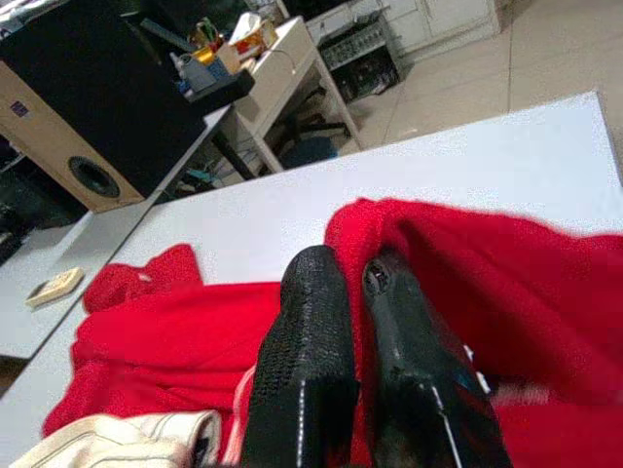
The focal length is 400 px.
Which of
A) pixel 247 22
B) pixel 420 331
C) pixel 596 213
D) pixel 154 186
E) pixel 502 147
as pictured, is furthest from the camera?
pixel 247 22

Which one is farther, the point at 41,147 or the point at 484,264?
the point at 41,147

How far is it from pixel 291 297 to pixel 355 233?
2.1 cm

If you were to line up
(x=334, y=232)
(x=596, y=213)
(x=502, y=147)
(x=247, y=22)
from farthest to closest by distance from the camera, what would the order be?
(x=247, y=22)
(x=502, y=147)
(x=596, y=213)
(x=334, y=232)

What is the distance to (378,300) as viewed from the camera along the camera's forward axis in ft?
0.222

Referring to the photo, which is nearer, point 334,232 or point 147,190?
point 334,232

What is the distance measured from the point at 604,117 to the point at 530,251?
1.106ft

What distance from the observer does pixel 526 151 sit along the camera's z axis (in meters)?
0.370

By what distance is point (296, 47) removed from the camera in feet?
4.189

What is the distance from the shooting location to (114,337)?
1.370 feet

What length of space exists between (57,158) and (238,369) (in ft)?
2.449

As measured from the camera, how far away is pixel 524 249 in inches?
4.25

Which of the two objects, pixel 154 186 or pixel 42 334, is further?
pixel 154 186

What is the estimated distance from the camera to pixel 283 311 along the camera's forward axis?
71 millimetres

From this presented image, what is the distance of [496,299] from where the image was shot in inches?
4.27

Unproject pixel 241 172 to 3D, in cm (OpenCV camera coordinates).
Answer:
(-19.6, -17.6, 109.2)

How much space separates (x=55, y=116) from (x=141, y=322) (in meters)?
0.507

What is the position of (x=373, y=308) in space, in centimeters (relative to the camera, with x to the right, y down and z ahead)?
(1.0, 1.2, 6.7)

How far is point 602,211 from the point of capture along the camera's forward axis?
0.291 meters

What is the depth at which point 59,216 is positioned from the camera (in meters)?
1.007

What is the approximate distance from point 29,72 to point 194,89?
477 mm

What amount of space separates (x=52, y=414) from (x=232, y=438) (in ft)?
0.904

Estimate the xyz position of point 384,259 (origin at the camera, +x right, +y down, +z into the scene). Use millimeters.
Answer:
(15, 5, 79)
